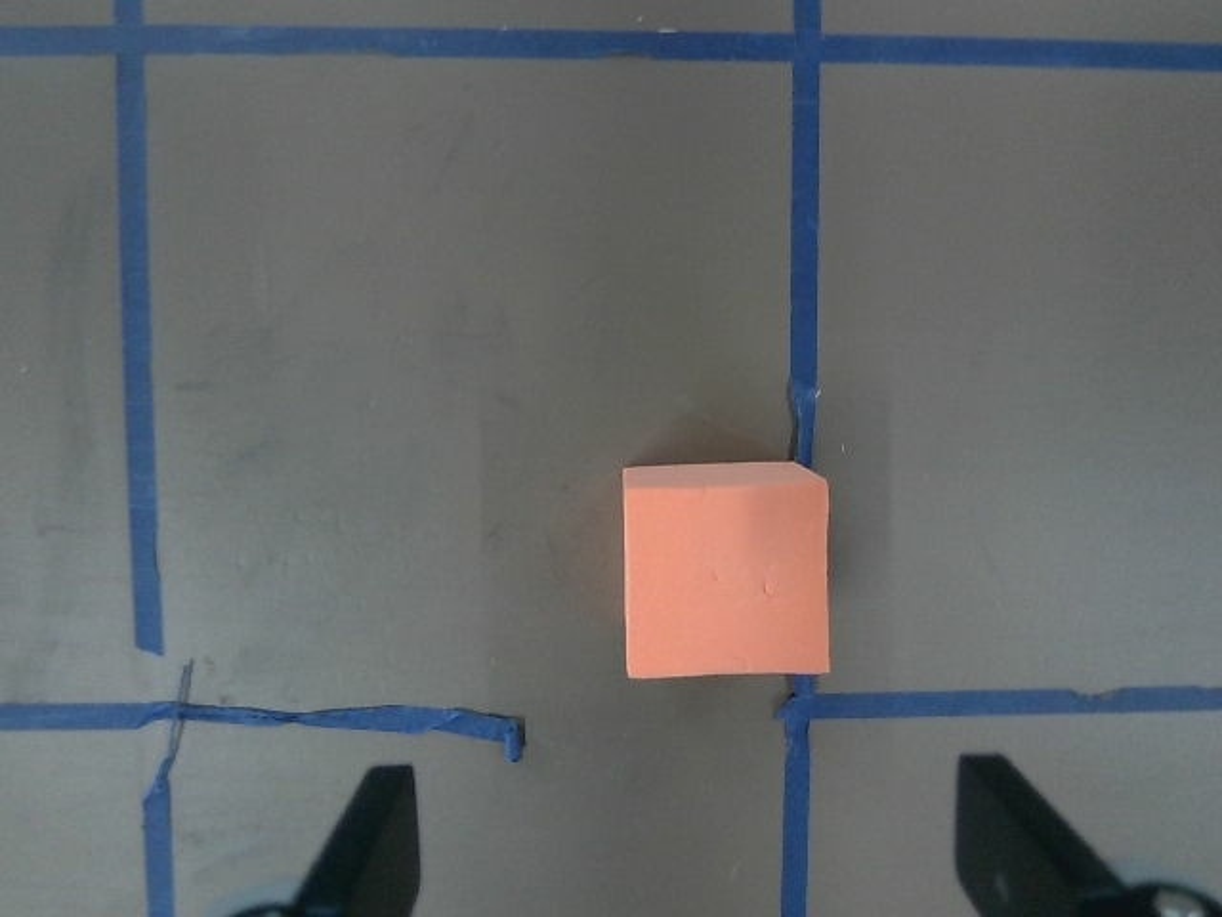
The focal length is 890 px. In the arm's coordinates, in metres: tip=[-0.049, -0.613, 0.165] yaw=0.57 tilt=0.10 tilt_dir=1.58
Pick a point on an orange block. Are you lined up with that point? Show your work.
Orange block: pixel (722, 539)
Where the gripper would land: (639, 648)
Offset right in the picture: about 0.025 m
Offset up in the picture: about 0.032 m
Picture right, in the arm's axes = (cos(yaw), sin(yaw)) = (cos(0.57), sin(0.57)) = (0.842, 0.540)
Picture up, in the arm's axes = (-sin(yaw), cos(yaw)) = (-0.540, 0.842)
Move = offset right * picture right + offset up * picture up = 0.025 * (0.842, 0.540) + 0.032 * (-0.540, 0.842) = (0.004, 0.040) m
New position = tip + move = (-0.049, -0.613) + (0.004, 0.040) = (-0.045, -0.573) m
Length of the move = sqrt(0.004^2 + 0.040^2) = 0.040 m
Lined up (within 0.02 m)? 0.040 >= 0.02, so no
